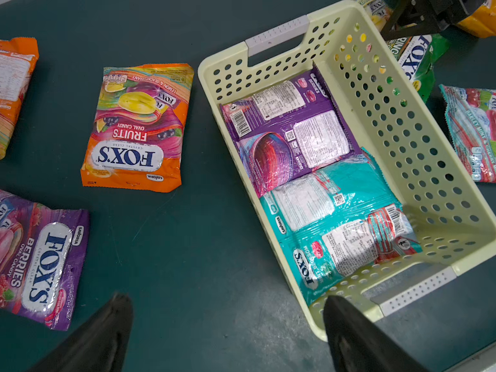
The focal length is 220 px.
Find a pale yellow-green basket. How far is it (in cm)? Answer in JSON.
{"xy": [457, 226], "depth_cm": 23.8}
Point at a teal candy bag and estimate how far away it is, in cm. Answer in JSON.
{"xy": [339, 223], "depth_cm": 25.9}
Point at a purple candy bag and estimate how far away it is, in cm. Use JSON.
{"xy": [23, 250], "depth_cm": 25.7}
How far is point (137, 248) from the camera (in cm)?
28.6
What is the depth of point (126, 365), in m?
0.262
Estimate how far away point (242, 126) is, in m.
0.292
